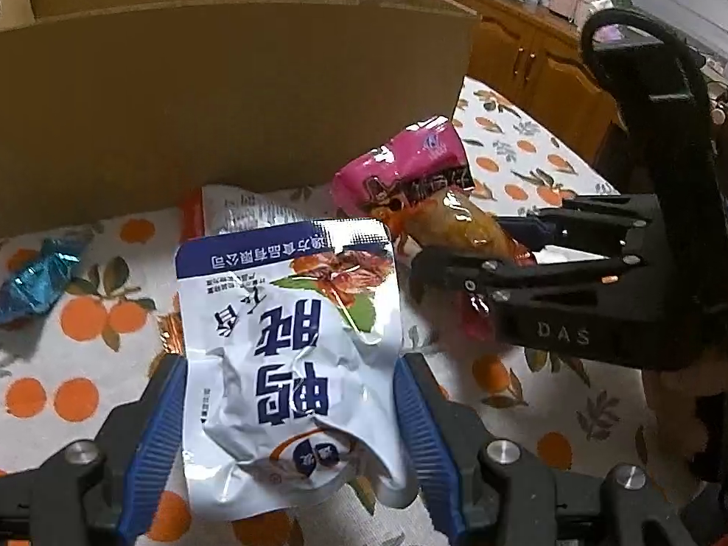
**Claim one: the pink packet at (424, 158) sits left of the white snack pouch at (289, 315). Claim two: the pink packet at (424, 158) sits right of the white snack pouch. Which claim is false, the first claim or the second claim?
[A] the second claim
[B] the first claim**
[B]

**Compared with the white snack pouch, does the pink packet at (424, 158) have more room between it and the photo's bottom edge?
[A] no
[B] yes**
[B]

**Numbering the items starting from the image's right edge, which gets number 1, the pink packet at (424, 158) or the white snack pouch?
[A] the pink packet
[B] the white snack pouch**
[A]

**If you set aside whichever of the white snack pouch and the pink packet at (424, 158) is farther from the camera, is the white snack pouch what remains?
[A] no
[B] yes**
[B]

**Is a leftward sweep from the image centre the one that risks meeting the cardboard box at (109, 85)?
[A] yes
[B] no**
[A]

